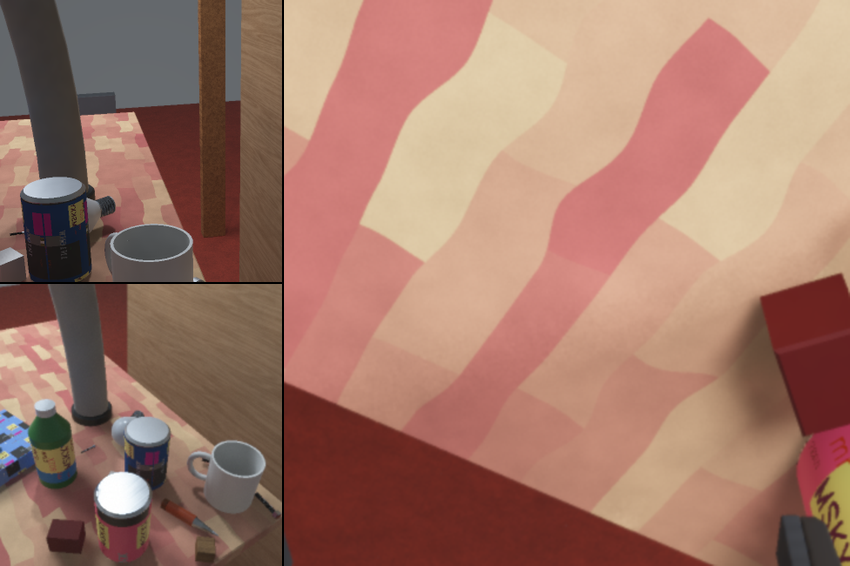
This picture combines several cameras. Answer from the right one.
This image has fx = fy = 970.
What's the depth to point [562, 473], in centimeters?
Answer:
42.7
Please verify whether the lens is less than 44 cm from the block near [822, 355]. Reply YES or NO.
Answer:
YES
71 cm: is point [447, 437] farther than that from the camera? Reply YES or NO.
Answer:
NO
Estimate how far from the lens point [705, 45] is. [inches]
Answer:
12.4
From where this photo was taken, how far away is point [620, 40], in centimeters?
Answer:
31.3
